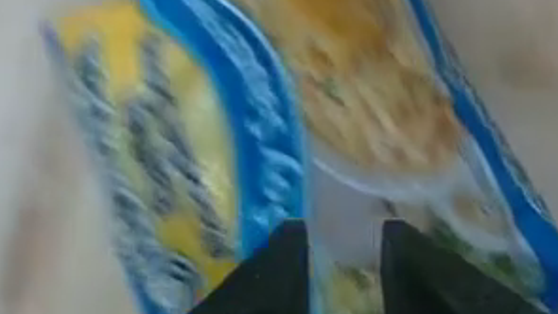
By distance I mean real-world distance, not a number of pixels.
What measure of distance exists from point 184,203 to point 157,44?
0.148 feet

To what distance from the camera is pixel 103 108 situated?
17.4 cm

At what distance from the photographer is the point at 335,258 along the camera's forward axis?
144 mm

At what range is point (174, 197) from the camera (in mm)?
159

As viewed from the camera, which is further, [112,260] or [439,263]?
[112,260]

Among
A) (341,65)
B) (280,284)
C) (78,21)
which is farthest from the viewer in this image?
(78,21)

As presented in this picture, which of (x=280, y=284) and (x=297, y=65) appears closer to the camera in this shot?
(x=280, y=284)

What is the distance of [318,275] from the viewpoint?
0.144 m

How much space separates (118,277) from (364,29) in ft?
0.346

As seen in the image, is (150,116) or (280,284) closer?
(280,284)

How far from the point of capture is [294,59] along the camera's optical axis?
15.6 centimetres

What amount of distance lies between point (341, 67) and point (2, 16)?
148 millimetres

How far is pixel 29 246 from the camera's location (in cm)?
20.2

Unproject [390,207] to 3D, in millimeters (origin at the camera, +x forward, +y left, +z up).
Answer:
(141, -26, -11)

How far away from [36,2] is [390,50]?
5.74 inches

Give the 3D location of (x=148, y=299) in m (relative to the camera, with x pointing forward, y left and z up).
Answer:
(0.159, 0.034, -0.037)

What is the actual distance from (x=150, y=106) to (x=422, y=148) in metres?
0.073

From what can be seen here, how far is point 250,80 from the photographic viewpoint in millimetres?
157

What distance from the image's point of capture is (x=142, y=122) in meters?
0.166

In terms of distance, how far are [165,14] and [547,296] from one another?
0.119 metres

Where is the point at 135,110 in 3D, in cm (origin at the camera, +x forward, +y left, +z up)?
(16.8, 3.9, 1.3)

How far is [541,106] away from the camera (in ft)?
0.565

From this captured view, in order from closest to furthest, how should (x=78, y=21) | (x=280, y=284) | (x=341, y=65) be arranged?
1. (x=280, y=284)
2. (x=341, y=65)
3. (x=78, y=21)
